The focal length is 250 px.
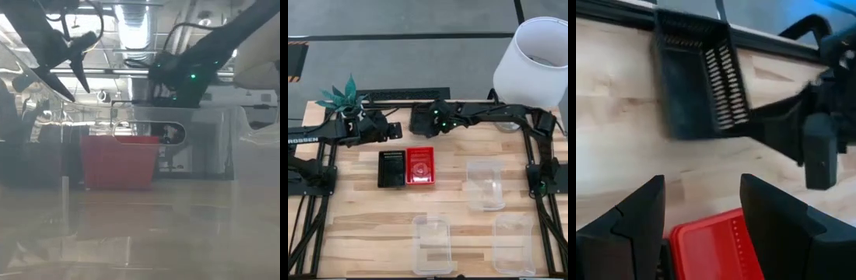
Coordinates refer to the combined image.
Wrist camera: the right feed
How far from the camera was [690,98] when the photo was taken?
34.0cm

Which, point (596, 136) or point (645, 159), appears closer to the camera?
point (596, 136)

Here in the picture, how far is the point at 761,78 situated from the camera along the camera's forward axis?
0.45 meters

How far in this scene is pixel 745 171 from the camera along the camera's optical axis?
1.206 ft

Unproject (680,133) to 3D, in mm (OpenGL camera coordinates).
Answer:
(-45, 8, -316)

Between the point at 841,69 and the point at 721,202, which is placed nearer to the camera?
the point at 841,69

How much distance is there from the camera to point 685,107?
331 millimetres

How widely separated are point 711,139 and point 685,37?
14.1cm

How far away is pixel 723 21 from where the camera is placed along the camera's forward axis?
33.4 centimetres

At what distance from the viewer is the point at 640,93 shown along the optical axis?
29.5 centimetres

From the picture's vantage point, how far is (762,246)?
0.09 m

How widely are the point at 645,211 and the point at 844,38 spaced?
0.22 m

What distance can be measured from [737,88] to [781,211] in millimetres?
278

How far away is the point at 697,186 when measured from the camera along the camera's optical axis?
0.31 m

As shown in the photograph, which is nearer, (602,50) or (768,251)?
(768,251)

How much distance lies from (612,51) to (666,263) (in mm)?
238

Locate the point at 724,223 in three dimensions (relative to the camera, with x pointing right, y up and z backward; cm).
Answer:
(0.9, -10.0, -30.7)
